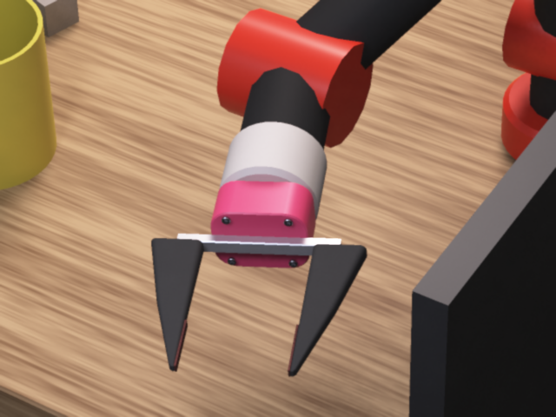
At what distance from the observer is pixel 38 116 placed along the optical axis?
1.495m

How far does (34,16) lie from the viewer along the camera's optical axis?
1491 millimetres

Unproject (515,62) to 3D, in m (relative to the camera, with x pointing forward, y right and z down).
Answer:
(1.473, 0.156, -0.096)

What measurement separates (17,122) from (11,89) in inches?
1.13

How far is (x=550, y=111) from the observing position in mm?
1492

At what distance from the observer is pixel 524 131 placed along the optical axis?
1.494m

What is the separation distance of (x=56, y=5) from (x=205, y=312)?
31.2cm

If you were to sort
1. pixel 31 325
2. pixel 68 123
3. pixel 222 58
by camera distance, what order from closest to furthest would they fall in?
pixel 222 58, pixel 31 325, pixel 68 123

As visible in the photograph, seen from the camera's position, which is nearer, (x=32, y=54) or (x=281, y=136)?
(x=281, y=136)

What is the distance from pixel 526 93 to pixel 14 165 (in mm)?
348

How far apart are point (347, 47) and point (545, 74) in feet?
0.732

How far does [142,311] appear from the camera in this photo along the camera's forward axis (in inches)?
56.01

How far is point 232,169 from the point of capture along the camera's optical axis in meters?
1.232

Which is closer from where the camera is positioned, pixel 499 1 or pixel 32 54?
pixel 32 54

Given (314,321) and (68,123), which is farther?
(68,123)

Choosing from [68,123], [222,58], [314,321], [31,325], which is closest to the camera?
[314,321]

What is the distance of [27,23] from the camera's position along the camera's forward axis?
4.944 feet

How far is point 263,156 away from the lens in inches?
48.32

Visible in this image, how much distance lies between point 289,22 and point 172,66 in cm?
30.3

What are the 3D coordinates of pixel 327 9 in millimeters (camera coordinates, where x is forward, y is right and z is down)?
(1306, 29, -116)

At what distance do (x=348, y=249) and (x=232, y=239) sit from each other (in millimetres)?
65

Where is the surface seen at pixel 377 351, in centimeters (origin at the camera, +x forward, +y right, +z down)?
(139.2, 6.2, 8.8)

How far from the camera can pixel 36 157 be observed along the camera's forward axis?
4.961 ft
